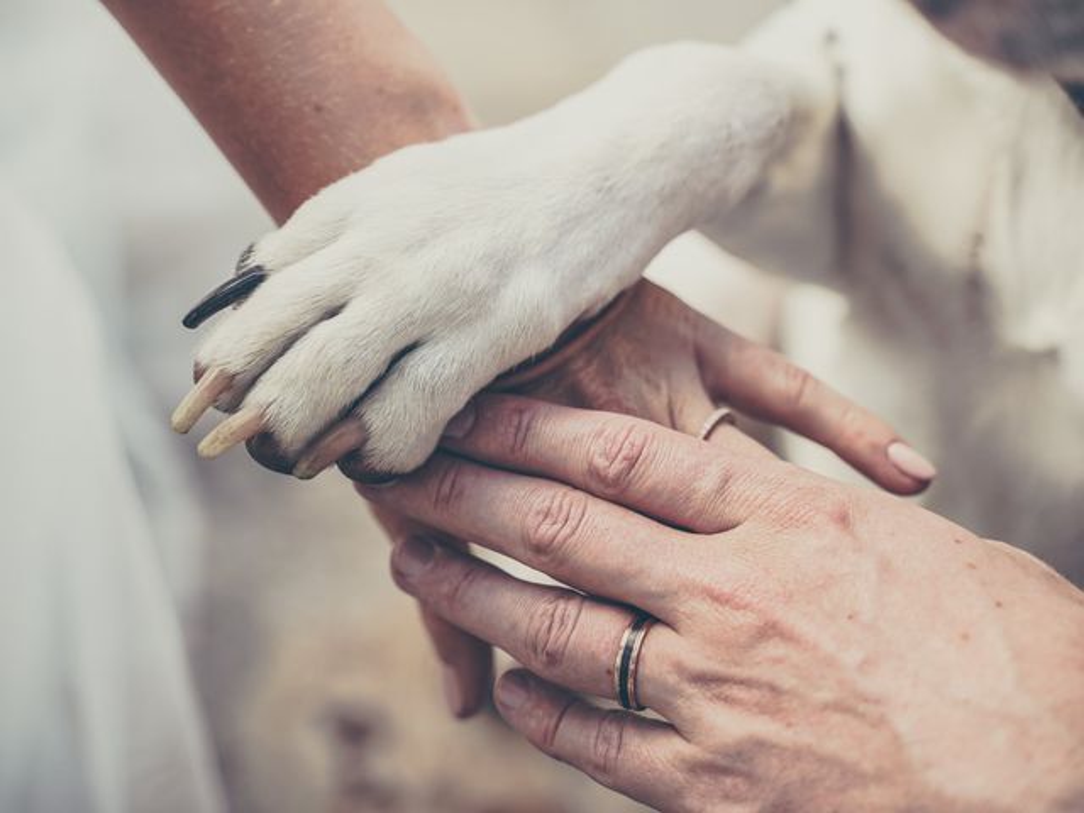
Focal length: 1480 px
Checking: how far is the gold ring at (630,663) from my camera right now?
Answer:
about 33.7 cm
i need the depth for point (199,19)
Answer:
about 36.4 cm
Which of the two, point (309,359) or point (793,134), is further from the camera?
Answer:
point (793,134)
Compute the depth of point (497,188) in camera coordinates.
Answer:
about 34.3 cm
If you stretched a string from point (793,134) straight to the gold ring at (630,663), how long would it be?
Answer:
about 16.4 cm
